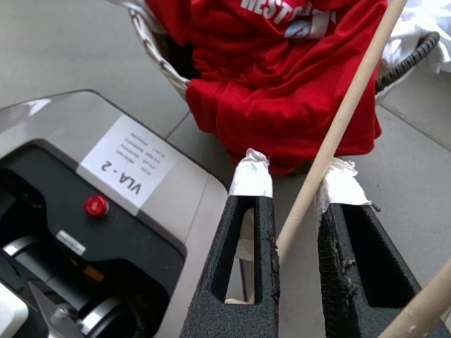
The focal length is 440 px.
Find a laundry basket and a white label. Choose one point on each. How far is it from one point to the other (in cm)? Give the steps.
Laundry basket: at (153, 41), depth ≈ 54.9 cm
White label: at (132, 159), depth ≈ 56.5 cm
Difference in the image plane ≈ 15.0 cm
Depth difference = 56.5 - 54.9 = 1.6 cm
Total distance = sqrt(difference in the image plane^2 + depth difference^2) = sqrt(15.0^2 + 1.6^2) = 15.1 cm
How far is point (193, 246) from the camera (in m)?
0.537
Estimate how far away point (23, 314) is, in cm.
31.8
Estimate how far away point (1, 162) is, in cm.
56.6
